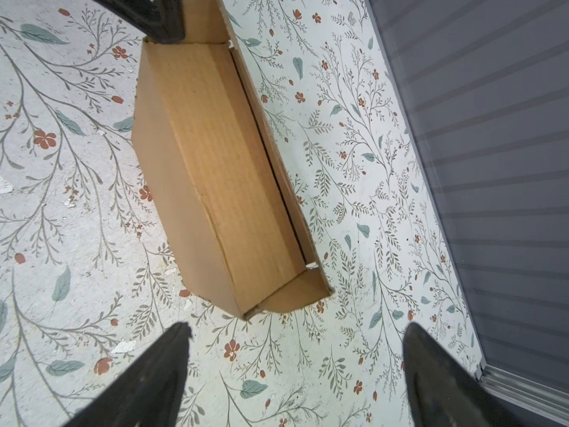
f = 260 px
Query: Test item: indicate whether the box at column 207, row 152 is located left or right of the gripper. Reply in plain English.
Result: The box at column 207, row 152 lies to the gripper's left.
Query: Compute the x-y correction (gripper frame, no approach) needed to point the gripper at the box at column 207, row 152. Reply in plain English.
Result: To line the gripper up with the box at column 207, row 152 in its own frame, it should move 0.047 m to the left and 0.038 m up.
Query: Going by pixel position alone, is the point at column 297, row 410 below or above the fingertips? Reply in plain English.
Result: In the image, the point at column 297, row 410 is below the fingertips.
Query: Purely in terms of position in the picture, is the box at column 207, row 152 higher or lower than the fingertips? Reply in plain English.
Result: The box at column 207, row 152 is higher in the picture.
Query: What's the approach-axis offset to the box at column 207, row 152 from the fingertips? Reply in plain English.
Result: The along-axis distance from the fingertips to the box at column 207, row 152 works out to 0.077 m.
